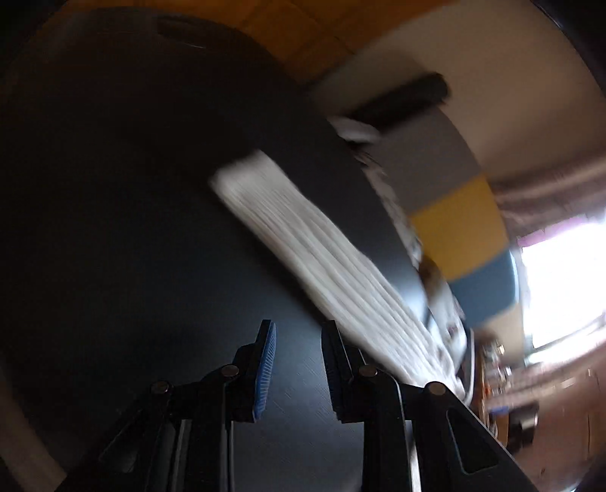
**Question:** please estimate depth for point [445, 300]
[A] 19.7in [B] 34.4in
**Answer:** B

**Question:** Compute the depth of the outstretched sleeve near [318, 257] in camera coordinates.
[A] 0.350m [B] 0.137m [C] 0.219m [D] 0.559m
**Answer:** C

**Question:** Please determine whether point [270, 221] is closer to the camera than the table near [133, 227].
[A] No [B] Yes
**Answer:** A

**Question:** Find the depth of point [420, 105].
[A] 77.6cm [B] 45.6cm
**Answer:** A

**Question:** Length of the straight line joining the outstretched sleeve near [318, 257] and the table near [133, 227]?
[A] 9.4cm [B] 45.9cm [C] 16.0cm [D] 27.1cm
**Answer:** C

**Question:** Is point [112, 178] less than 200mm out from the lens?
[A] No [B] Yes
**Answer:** B

